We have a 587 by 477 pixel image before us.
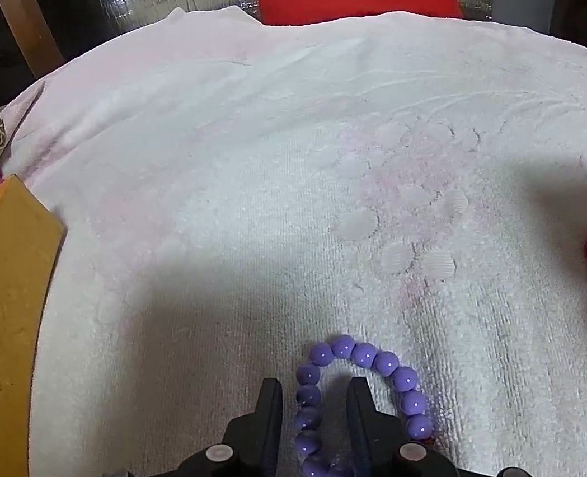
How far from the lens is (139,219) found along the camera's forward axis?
0.206 m

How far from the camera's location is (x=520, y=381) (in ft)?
0.325

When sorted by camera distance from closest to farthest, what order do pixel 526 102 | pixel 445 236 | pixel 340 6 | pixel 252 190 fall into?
pixel 445 236 → pixel 252 190 → pixel 526 102 → pixel 340 6

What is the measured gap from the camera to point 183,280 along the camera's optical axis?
16.5 centimetres

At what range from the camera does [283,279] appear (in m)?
0.153

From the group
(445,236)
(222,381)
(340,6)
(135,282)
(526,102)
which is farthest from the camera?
(340,6)

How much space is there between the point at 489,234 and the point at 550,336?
0.056 meters

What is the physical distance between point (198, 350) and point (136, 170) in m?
0.176

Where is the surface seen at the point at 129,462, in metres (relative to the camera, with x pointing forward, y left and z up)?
(0.109, 0.071, -0.089)

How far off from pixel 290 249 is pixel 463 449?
0.371ft

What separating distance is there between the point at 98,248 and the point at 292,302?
14.0cm

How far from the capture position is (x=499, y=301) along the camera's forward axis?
0.401ft

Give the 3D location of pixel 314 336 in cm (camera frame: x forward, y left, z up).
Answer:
(13.2, -0.8, -3.8)

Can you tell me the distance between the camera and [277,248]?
16.5 centimetres

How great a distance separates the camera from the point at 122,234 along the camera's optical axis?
0.201 meters

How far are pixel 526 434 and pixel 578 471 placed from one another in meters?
0.030

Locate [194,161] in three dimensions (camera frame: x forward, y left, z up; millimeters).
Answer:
(233, 69, 56)

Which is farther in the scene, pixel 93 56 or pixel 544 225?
pixel 93 56

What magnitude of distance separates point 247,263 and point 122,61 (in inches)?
16.69

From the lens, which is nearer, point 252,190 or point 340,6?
point 252,190

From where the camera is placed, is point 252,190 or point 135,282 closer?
point 135,282

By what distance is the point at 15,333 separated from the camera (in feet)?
0.470

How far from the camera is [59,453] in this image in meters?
0.114
